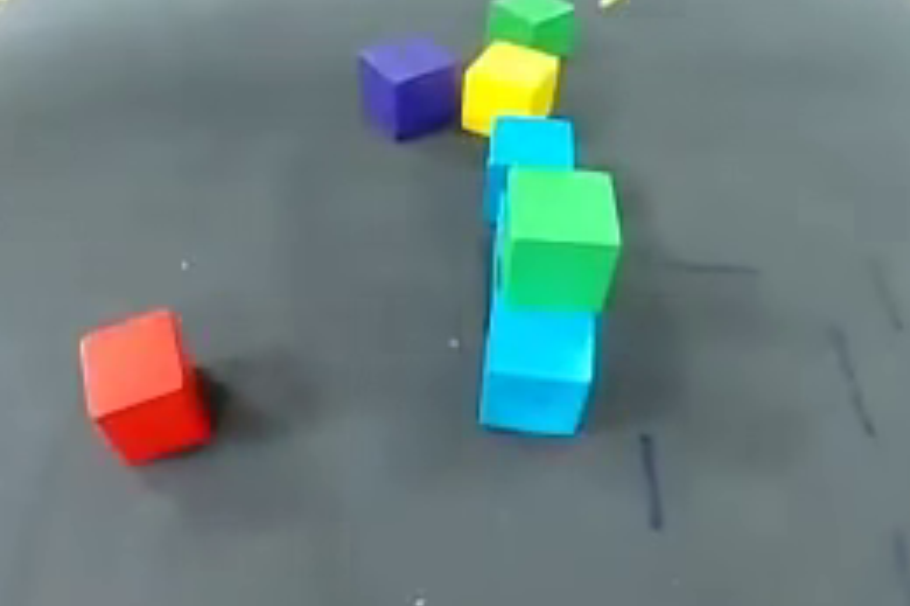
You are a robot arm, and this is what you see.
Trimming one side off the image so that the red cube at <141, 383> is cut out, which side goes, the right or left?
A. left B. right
A
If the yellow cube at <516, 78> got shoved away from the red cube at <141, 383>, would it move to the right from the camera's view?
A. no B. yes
B
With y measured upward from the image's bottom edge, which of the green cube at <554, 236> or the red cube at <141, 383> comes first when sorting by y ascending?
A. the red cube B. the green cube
A
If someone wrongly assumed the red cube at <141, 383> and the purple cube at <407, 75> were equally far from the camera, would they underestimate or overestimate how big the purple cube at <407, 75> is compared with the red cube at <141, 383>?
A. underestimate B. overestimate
A
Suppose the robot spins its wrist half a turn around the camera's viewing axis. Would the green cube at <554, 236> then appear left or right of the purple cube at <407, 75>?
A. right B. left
B
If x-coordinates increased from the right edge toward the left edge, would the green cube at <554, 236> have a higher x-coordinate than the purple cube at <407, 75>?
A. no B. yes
A
